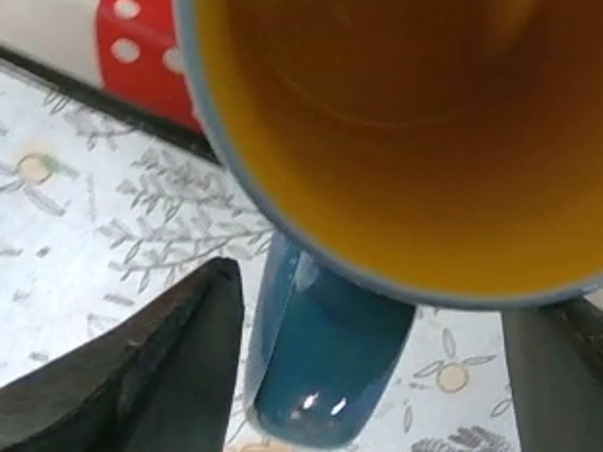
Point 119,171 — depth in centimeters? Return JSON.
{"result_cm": 22.9}
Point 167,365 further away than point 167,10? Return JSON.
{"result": false}
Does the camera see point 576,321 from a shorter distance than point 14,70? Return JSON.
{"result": true}
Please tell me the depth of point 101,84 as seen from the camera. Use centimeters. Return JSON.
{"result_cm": 21.2}
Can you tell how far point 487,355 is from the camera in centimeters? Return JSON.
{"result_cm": 24.8}
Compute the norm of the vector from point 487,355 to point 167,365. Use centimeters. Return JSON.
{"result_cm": 16.4}
